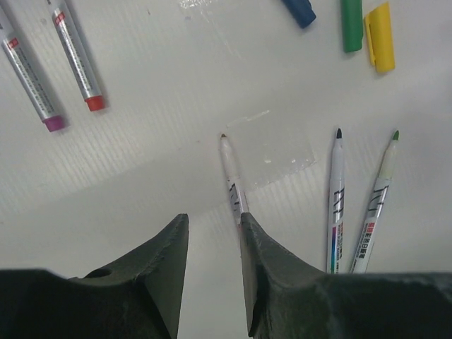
**How far do I shift left or right to line up with the bare pen at column 229, row 169 in metres?**
right 0.009

**How far do I shift left or right to line up with the dark-tipped pen at column 337, row 191 in metres?**
right 0.086

**How far do I shift left or right to line up with the purple pen at column 28, row 73 in metres?**
left 0.108

**How far ahead, along the approach direction, is the bare pen at column 229, row 169 from the gripper fingers in metres? Just the number.**
0.047

**Would the gripper still be short of the dark-tipped pen at column 337, row 191 after advancing 0.08 meters in the direction it points? Yes or no?**
No

